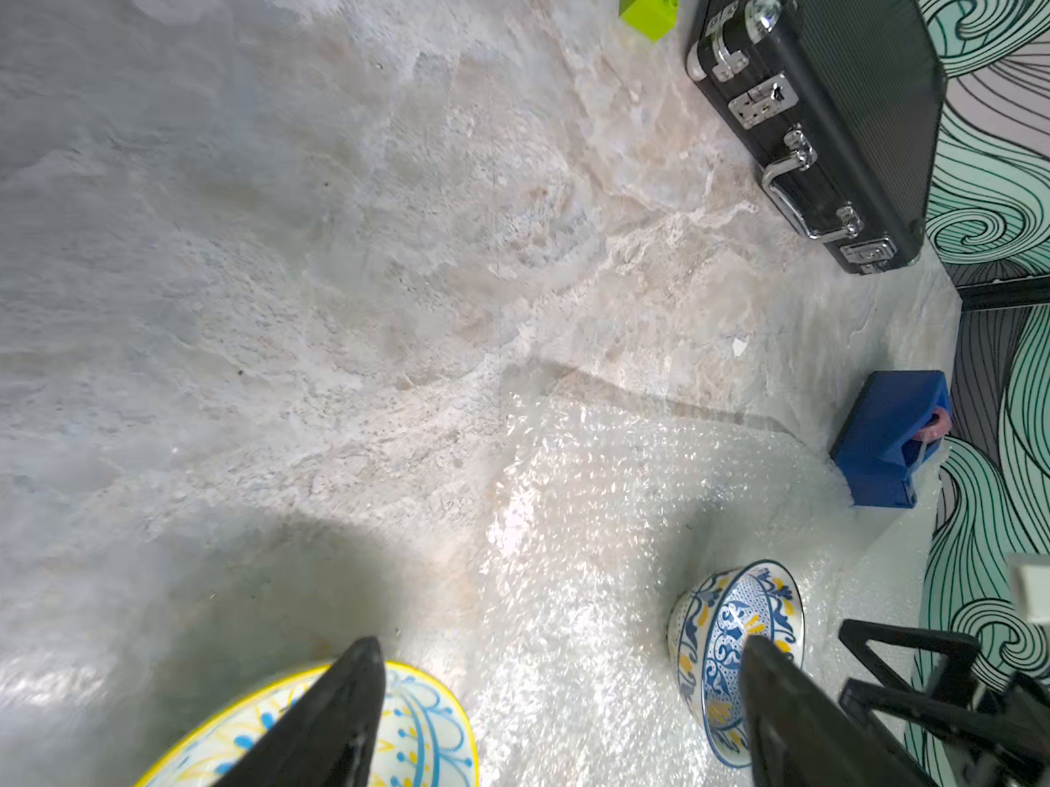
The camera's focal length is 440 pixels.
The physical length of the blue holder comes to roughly 15.8 centimetres.
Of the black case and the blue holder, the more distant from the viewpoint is the blue holder.
